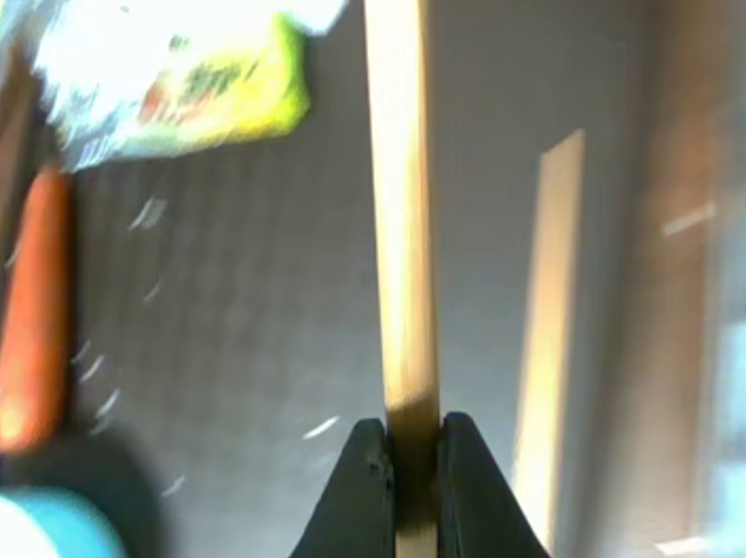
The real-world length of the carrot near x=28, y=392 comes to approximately 0.13 m.
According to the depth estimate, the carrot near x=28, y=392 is 0.31 m from the camera.
